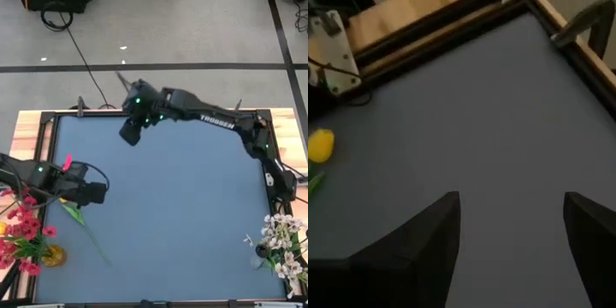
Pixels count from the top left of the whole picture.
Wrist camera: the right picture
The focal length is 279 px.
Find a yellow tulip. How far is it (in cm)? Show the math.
Position in the image: (318, 146)
Edge pixels: (311, 160), (330, 130)
Span in pixels = √((330 − 311)² + (160 − 130)²) = 36 px
True span ≈ 4.8 cm
Depth = focal length × true span / span in pixels = 279 × 4.8 / 36 = 37.2 cm
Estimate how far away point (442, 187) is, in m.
0.352
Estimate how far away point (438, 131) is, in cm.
38.4
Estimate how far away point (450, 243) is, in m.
0.087
